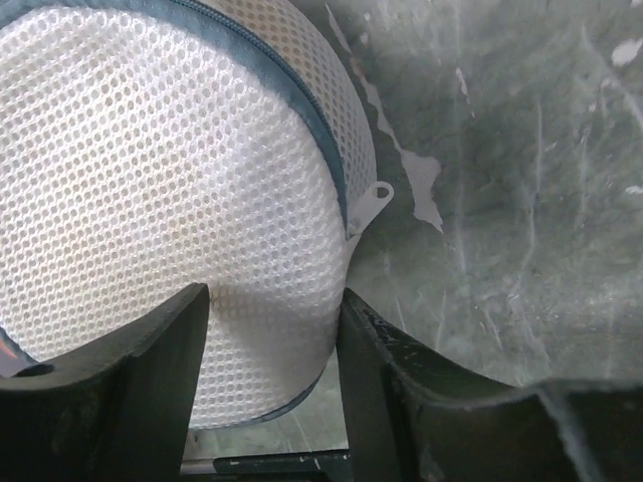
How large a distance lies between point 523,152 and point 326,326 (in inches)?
4.14

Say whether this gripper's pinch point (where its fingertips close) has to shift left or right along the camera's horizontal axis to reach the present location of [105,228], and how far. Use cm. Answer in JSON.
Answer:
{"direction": "left", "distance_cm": 5.7}

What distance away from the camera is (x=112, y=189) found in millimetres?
139

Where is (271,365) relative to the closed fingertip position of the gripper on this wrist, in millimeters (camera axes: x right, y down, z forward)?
(0, 24, 0)

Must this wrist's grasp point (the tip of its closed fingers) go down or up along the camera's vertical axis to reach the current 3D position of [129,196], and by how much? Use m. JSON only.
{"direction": "up", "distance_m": 0.033}

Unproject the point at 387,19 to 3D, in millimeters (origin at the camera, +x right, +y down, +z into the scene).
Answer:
(28, -94, 187)

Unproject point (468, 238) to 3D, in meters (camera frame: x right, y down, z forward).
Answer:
(0.064, -0.001, 0.194)

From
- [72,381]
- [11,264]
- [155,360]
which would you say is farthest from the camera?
[11,264]

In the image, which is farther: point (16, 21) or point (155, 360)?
point (16, 21)

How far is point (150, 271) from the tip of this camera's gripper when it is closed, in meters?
0.043

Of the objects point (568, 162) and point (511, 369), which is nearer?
point (568, 162)

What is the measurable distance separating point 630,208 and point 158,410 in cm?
16.9

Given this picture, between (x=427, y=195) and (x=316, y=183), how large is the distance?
0.091m

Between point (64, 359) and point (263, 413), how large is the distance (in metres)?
0.091

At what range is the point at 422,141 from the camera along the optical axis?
0.193 m

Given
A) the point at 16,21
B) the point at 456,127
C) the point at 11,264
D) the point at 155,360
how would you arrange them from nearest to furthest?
the point at 155,360 < the point at 16,21 < the point at 11,264 < the point at 456,127

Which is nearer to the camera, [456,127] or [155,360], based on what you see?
[155,360]

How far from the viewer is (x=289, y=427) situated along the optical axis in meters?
0.288

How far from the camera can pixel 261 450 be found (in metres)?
0.311

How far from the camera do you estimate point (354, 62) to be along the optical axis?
0.655ft

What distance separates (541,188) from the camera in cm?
17.5

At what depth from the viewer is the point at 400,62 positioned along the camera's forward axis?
0.189 meters

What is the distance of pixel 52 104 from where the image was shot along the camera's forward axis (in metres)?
0.129

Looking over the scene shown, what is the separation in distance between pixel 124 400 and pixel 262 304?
2.70 inches

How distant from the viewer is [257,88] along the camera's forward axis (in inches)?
4.45

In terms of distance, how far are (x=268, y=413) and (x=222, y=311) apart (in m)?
0.043

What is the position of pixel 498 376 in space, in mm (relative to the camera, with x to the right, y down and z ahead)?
(81, 62, 204)
